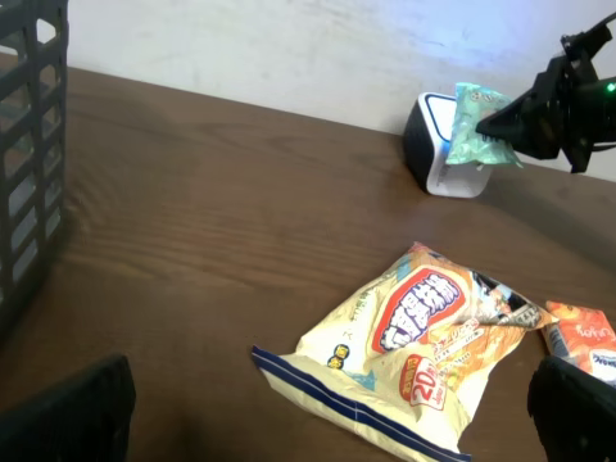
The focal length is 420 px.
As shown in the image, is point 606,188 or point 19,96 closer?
point 19,96

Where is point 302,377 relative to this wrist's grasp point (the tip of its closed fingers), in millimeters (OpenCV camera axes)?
(-7, 51, 147)

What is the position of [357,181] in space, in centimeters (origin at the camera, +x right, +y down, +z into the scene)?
(5.9, -5.8, 49.1)

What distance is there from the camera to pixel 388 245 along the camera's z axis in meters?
0.408

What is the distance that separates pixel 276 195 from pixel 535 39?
1.412 feet

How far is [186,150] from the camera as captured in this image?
17.96 inches

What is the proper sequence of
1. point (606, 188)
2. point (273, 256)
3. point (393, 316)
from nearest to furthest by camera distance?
1. point (393, 316)
2. point (273, 256)
3. point (606, 188)

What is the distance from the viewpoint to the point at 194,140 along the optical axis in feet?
1.563

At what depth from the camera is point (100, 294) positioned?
290mm

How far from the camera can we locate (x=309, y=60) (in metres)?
0.556

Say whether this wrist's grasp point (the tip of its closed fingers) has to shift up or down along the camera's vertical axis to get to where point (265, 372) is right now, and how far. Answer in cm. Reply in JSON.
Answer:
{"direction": "down", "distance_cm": 5.6}

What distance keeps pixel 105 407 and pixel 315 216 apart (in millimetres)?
338

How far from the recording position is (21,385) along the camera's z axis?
0.765ft

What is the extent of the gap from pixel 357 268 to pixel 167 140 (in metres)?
0.255

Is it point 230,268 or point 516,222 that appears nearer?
point 230,268

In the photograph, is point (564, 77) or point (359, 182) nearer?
point (564, 77)

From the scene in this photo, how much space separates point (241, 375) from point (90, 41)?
47.8cm

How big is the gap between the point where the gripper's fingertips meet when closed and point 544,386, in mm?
48

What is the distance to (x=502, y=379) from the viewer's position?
0.311m

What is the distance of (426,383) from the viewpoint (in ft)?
0.729

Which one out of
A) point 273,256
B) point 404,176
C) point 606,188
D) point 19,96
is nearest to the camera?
point 19,96

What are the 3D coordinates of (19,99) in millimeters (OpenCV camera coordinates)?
(-135, -62, 200)

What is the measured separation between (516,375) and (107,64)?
1.908ft

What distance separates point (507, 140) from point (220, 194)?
0.294m

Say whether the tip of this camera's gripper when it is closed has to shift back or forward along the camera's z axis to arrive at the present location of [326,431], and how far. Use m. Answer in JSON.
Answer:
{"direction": "forward", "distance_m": 0.154}

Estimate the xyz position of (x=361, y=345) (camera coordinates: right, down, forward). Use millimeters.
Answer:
(36, 78, 280)

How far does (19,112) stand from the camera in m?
0.198
